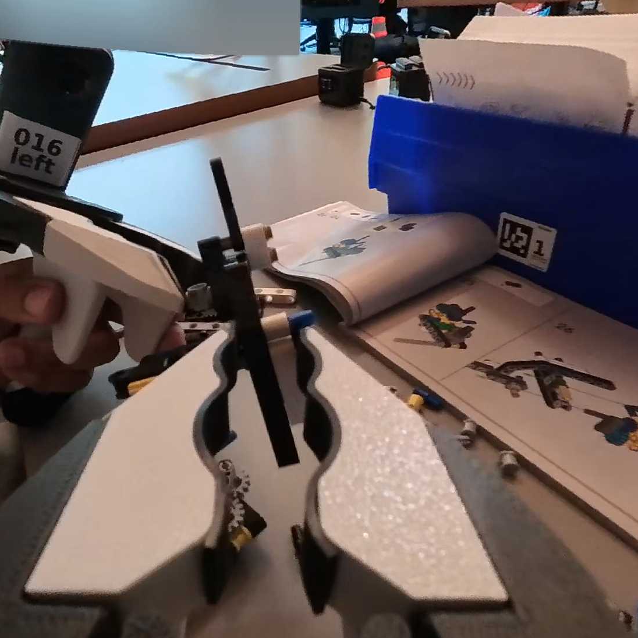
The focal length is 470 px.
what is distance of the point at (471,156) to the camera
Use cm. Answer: 33.2
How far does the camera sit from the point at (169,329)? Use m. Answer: 0.212
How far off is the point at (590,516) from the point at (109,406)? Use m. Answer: 0.243
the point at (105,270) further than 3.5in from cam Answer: Yes.
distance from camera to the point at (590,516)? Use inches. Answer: 7.6
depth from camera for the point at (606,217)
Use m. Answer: 0.277
